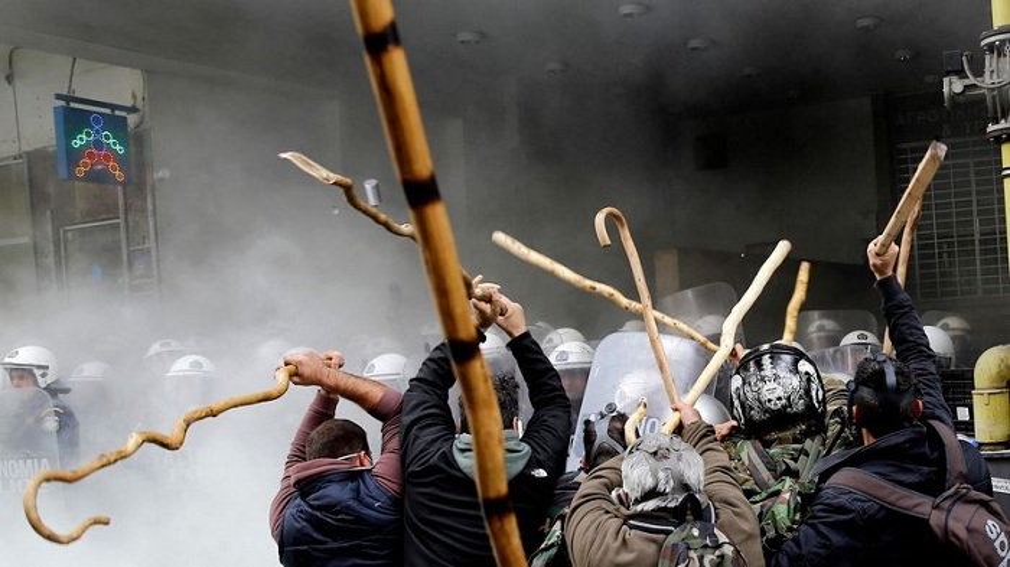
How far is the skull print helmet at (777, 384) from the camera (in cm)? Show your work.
Edges: (728, 393), (826, 393)
True size ≈ 23.8 cm
Apparent size = 826 − 728 = 98 px
Focal length ≈ 1230 px
Depth = focal length × true size / apparent size = 1230 × 23.8 / 98 = 298.7 cm
